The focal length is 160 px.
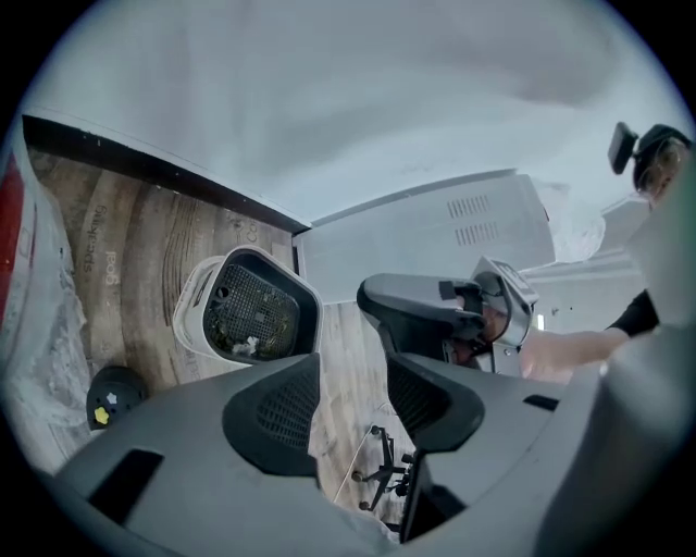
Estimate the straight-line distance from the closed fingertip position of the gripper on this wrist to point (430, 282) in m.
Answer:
0.079

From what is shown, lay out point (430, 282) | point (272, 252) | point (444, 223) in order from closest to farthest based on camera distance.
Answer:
point (430, 282) → point (444, 223) → point (272, 252)

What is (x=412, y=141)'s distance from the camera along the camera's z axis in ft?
0.866

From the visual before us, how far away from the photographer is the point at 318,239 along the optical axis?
21.52 inches

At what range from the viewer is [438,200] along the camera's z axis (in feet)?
1.287

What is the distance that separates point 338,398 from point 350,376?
0.465ft

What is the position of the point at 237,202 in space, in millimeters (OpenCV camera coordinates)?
(-287, -191, 354)

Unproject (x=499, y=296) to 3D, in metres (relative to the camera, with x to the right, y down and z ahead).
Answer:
(0.138, 0.018, 0.119)

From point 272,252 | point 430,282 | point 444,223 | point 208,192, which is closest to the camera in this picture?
point 430,282

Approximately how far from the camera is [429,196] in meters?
0.403

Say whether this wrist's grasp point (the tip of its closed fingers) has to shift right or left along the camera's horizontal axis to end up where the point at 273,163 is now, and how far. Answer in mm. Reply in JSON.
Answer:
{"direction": "left", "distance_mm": 161}

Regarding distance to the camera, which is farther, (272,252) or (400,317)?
(272,252)

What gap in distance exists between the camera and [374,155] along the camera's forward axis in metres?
0.298

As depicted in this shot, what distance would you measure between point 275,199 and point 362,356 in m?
0.931

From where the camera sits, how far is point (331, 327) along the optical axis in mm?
731

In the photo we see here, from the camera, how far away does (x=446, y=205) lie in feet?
1.259

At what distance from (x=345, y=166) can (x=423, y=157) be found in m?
0.182

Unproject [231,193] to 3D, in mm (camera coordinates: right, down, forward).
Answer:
(-279, -199, 314)

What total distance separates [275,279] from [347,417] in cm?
84.0

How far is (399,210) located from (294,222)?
33.7cm

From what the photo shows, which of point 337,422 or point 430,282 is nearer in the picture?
point 430,282

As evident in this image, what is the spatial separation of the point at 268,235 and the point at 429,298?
1.686ft

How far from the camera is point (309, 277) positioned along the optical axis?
1.832 feet

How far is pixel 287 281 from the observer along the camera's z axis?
34.4 centimetres

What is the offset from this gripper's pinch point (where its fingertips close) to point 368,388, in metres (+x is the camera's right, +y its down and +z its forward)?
(0.115, 0.675, 0.829)

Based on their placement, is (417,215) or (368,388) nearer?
(417,215)

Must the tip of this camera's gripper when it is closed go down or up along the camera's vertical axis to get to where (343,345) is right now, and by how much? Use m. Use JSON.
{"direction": "down", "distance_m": 0.295}
